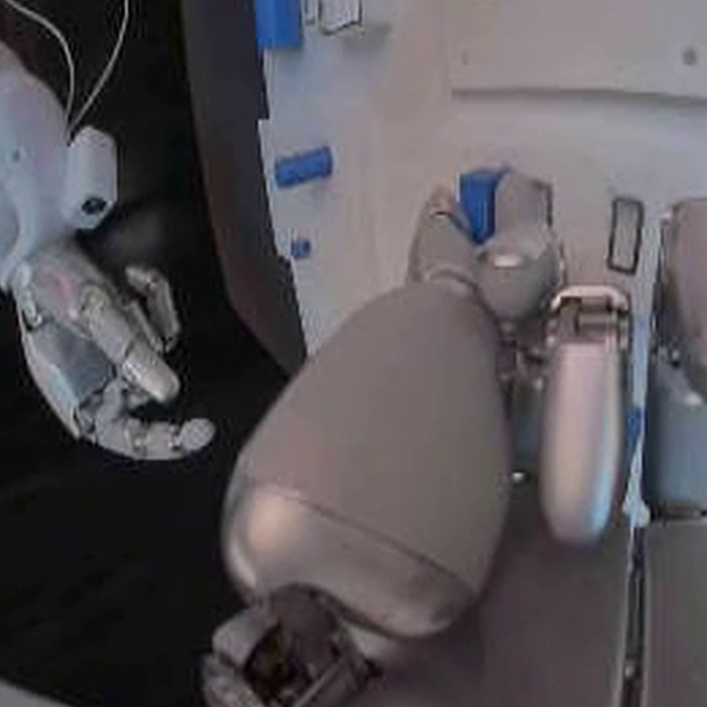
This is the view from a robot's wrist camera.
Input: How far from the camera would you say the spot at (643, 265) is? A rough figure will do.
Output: Close to 0.10 m.
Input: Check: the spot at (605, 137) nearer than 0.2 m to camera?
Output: Yes.
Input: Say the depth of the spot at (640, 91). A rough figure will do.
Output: It's roughly 0.08 m from the lens.
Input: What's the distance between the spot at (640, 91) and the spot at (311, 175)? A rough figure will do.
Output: Somewhere around 0.18 m.
